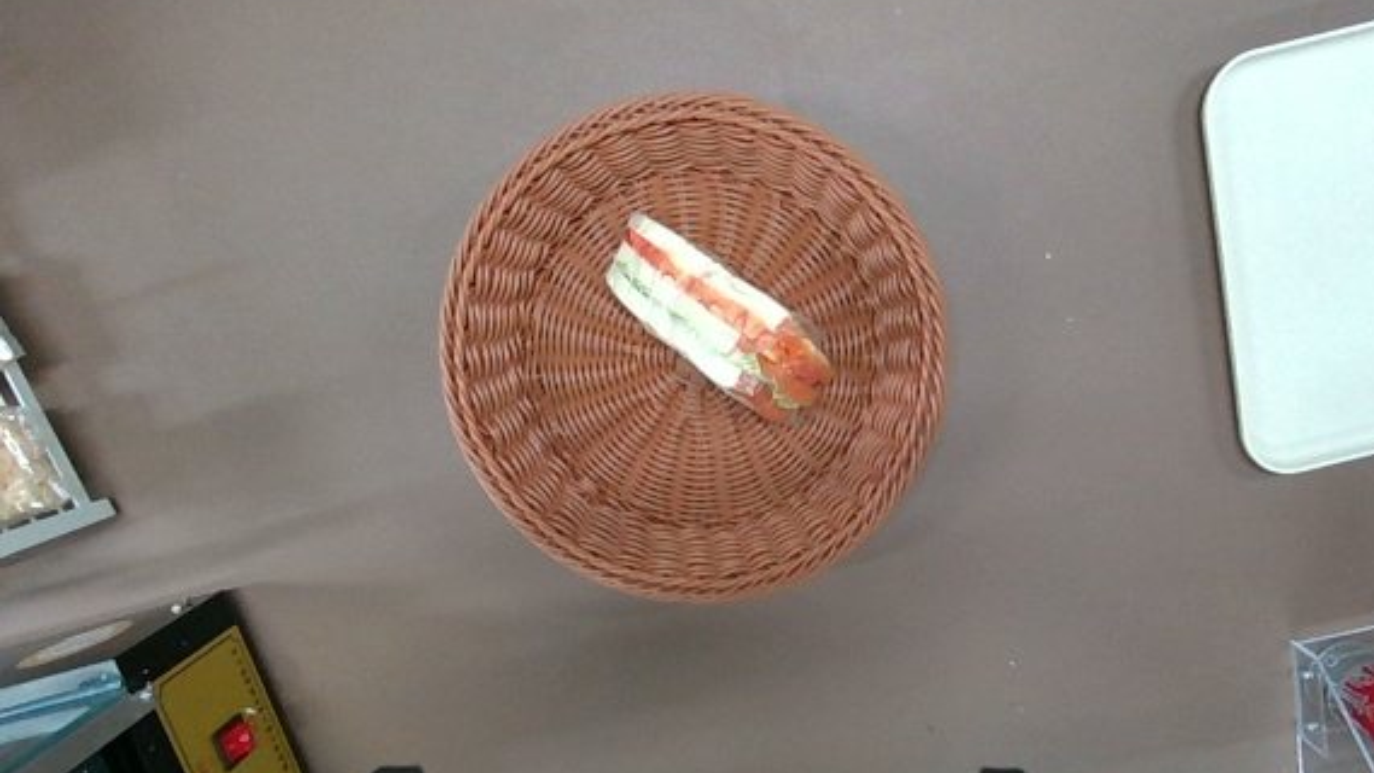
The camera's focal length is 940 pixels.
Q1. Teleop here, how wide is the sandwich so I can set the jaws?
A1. Approximately 50 mm.

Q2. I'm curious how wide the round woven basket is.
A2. Approximately 293 mm.

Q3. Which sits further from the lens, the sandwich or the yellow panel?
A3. The yellow panel.

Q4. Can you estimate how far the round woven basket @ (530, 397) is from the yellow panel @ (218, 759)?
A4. Approximately 284 mm.

